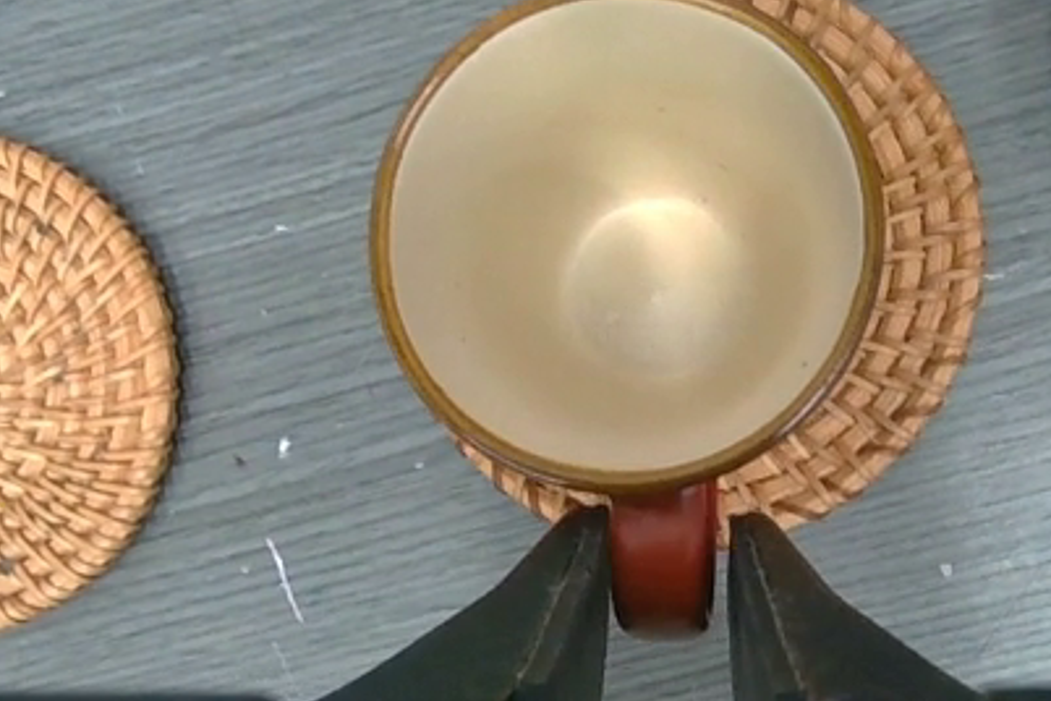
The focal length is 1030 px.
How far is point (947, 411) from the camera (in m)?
0.18
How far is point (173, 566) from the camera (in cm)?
19.4
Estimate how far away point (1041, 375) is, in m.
0.18
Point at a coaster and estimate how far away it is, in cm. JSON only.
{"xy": [19, 364], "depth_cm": 19.0}
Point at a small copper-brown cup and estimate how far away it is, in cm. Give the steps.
Position in the image: (628, 202)
Edge pixels: (503, 465), (749, 9)
Span in pixels = sqrt((749 - 503)^2 + (465 - 9)^2) = 518 px
True span: about 6.4 cm
Depth = focal length * true span / span in pixels = 1030 * 6.4 / 518 = 12.7 cm
